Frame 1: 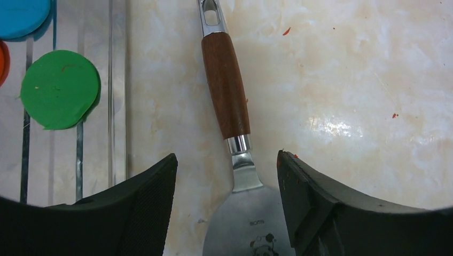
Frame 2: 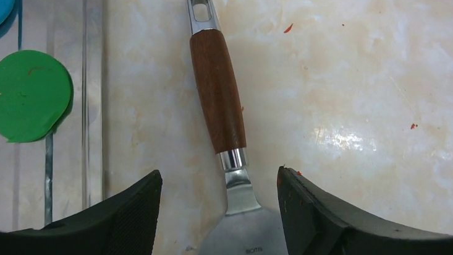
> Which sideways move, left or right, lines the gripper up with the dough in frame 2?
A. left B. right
A
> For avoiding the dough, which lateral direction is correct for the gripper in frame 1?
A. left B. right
B
